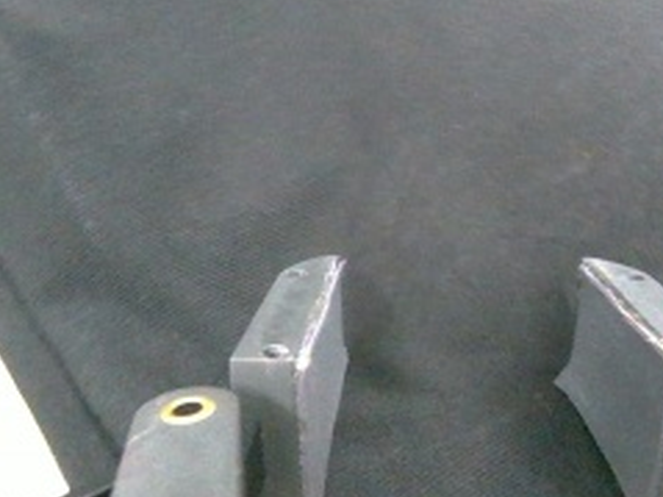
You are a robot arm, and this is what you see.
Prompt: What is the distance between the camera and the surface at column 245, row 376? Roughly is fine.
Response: The surface at column 245, row 376 sits about 7 centimetres away.

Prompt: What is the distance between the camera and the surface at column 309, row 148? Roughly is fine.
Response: The surface at column 309, row 148 sits about 17 centimetres away.

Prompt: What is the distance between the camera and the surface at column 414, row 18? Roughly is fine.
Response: The surface at column 414, row 18 sits about 19 centimetres away.

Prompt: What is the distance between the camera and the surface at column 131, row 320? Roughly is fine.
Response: The surface at column 131, row 320 sits about 15 centimetres away.

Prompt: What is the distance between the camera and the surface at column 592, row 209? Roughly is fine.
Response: The surface at column 592, row 209 sits about 15 centimetres away.

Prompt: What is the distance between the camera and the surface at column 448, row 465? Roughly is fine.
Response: The surface at column 448, row 465 sits about 11 centimetres away.

